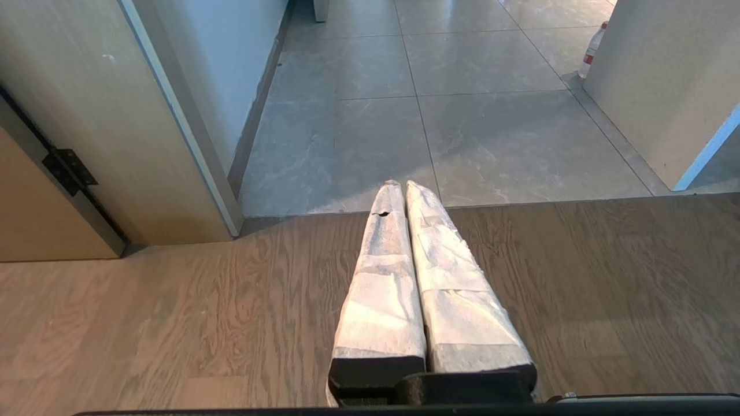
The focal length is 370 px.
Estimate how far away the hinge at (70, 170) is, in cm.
75.2
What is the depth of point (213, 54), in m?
1.011
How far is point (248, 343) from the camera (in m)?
0.792
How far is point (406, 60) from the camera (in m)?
1.673
